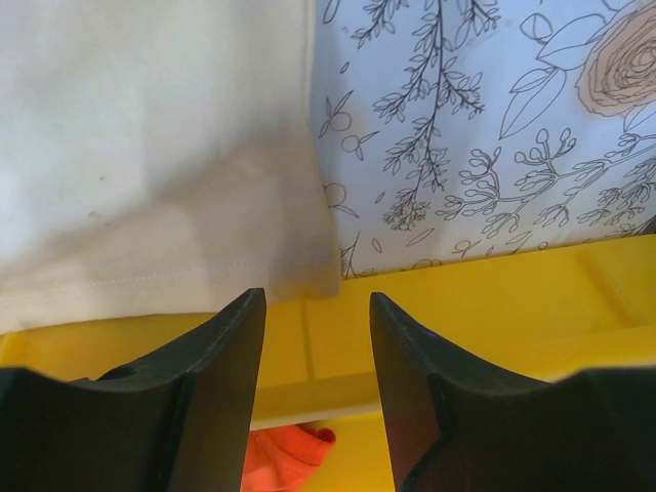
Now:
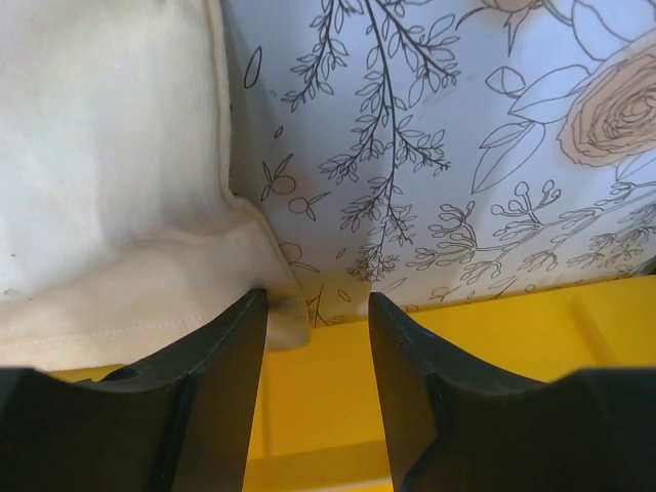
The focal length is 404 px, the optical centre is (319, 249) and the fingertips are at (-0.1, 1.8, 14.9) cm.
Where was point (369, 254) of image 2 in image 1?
[404, 200]
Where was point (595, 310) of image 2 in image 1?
[603, 269]
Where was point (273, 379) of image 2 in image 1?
[311, 319]
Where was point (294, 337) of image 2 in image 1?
[325, 289]
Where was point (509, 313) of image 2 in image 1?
[523, 271]
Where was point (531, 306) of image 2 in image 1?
[543, 265]
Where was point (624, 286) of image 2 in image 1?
[629, 244]
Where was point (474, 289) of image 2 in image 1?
[493, 244]
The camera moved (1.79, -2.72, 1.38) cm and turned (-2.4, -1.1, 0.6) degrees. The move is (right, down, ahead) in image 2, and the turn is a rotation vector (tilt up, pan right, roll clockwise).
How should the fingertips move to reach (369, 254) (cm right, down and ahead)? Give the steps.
Match in image 1: (404, 200)
Lens distortion: small
With the camera's turn undone = (404, 200) rotated by (2.4, 1.1, -0.6) degrees = (412, 182)
Shift in y = 182 - 254 = -72 px
Pixels from centre = 182 - 249 = -67 px
Depth = (focal length * move down - pixels from centre * move ahead) / shift = (404 * (-2.72) - (-67) * 1.38) / (-72) = (-1098.88 - (-92.46)) / (-72) = -1006.42 / (-72) = 14.0 cm
Right of the camera = (x - centre x) * depth / focal length = (369 - 319) * 14.0 / 404 = 1.7 cm
Down from the camera = (y - centre y) * depth / focal length = (254 - 249) * 14.0 / 404 = 0.2 cm
Offset = (right, down, depth) - fingertips = (1.7, 0.2, 14.0) - (-0.1, 1.8, 14.9) = (1.8, -1.6, -0.9) cm
Between the fingers? maybe
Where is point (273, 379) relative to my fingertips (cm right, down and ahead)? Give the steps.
Match in image 1: (311, 319)
Lens distortion: small
With the camera's turn undone = (311, 319) rotated by (2.4, 1.1, -0.6) degrees = (319, 302)
Shift in y = 302 - 379 = -77 px
Pixels from centre = 302 - 249 = 53 px
Depth = (focal length * move down - pixels from centre * move ahead) / shift = (404 * (-2.72) - 53 * 1.38) / (-77) = (-1098.88 - 73.14) / (-77) = -1172.02 / (-77) = 15.2 cm
Right of the camera = (x - centre x) * depth / focal length = (273 - 319) * 15.2 / 404 = -1.7 cm
Down from the camera = (y - centre y) * depth / focal length = (379 - 249) * 15.2 / 404 = 4.9 cm
Offset = (right, down, depth) - fingertips = (-1.7, 4.9, 15.2) - (-0.1, 1.8, 14.9) = (-1.6, 3.1, 0.3) cm
Between the fingers? no
